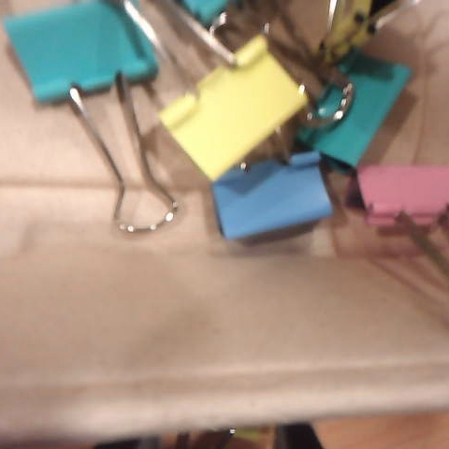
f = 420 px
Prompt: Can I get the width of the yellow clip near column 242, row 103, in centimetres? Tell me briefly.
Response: Probably around 1.6 centimetres.

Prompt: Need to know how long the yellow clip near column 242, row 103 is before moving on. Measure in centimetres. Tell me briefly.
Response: About 2.5 centimetres, I think.

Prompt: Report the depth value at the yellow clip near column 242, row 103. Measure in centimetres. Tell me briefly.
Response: Looks like 8.3 centimetres.

